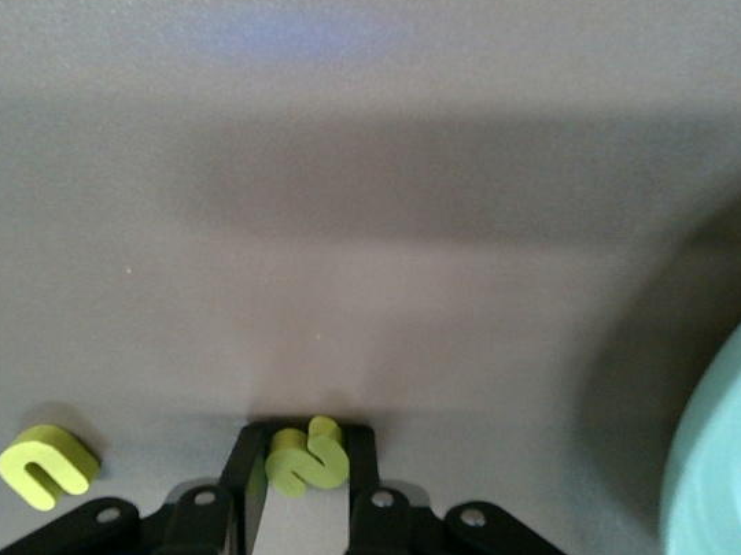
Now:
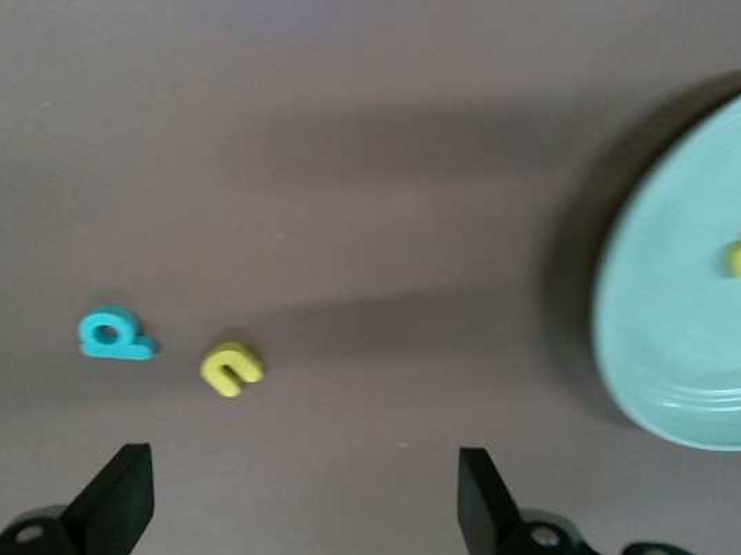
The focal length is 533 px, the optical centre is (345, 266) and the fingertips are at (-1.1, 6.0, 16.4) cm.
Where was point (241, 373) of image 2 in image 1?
[59, 479]
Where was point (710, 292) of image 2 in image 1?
out of view
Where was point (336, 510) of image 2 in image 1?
out of view
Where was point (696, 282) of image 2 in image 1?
out of view
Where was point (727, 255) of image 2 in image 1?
out of view
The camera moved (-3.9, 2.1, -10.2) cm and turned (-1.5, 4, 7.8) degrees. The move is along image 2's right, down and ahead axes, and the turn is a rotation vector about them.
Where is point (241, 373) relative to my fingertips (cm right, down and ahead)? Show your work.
Match in image 1: (59, 479)
Lens distortion: small
Corrected for the turn = (59, 479) rotated by (1.5, -4, -7.8) degrees = (45, 511)
Parallax in x = 45 − 241 = -196 px
Pixels from centre = 45 − 345 = -300 px
Depth = (focal length × move right − pixels from centre × move ahead) ÷ parallax = (533 × (-3.9) − (-300) × (-10.2)) ÷ (-196) = (-2078.7 − 3060) ÷ (-196) = -5138.7 ÷ (-196) = 26.2 cm
Right of the camera = (x − centre x) × depth ÷ focal length = (241 − 345) × 26.2 ÷ 533 = -5.1 cm
Down from the camera = (y − centre y) × depth ÷ focal length = (373 − 266) × 26.2 ÷ 533 = 5.3 cm
Offset = (right, down, depth) − fingertips = (-5.1, 5.3, 26.2) − (-1.1, 6.0, 16.4) = (-4.0, -0.7, 9.8) cm
Would closing now pinch that exact spot? no
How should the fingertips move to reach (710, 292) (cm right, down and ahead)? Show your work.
Match in image 1: out of view, so can't triangulate
Depth ≈ 26.4 cm
Right of the camera ≈ 18.3 cm
Down from the camera ≈ 1.3 cm
Offset = (right, down, depth) − fingertips = (18.3, 1.3, 26.4) − (-1.1, 6.0, 16.4) = (19.4, -4.7, 10.0) cm
Would closing now pinch that exact spot? no
